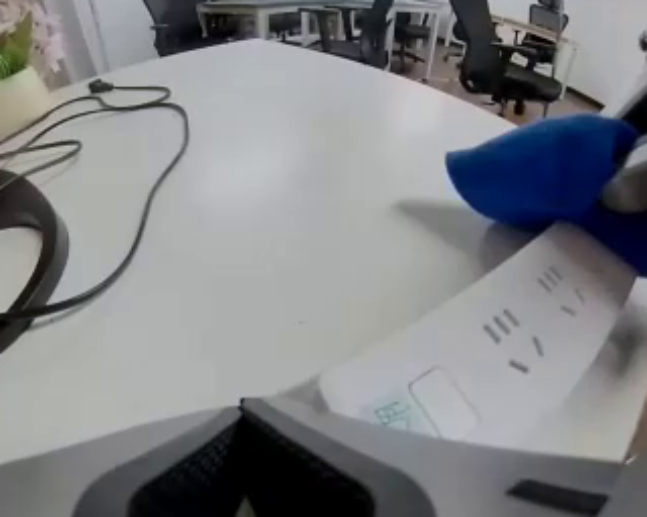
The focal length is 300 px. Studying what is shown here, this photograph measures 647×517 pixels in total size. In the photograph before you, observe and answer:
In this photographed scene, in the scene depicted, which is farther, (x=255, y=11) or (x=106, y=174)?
(x=255, y=11)

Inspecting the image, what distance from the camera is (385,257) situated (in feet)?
0.558

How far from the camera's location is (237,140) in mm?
248

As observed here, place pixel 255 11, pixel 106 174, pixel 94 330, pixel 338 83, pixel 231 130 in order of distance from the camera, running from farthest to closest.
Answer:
pixel 255 11 → pixel 338 83 → pixel 231 130 → pixel 106 174 → pixel 94 330

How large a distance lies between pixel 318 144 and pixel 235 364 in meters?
0.195

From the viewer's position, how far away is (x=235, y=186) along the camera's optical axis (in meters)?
0.201

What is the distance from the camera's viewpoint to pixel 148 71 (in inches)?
16.63

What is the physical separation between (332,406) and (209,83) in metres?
0.420

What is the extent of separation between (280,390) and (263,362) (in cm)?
1.4

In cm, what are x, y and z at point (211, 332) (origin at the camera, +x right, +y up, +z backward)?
(-4.8, -3.3, -12.7)

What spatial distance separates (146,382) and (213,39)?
3.020m

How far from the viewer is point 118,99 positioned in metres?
0.326

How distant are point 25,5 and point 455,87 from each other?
134.86 inches

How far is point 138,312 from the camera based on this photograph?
0.127 meters

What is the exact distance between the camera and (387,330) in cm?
14.0

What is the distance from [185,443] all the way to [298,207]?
0.149 m

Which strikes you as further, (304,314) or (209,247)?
(209,247)

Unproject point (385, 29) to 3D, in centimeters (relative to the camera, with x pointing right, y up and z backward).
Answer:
(45.9, 141.7, -168.9)

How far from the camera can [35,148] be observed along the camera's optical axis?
0.702 ft

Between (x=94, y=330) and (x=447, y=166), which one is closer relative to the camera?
(x=94, y=330)

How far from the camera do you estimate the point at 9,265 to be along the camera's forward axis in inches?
5.01

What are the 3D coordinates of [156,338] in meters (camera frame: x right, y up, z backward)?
(-0.073, -0.037, -0.120)

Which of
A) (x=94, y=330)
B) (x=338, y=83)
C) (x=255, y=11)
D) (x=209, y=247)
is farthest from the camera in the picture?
(x=255, y=11)
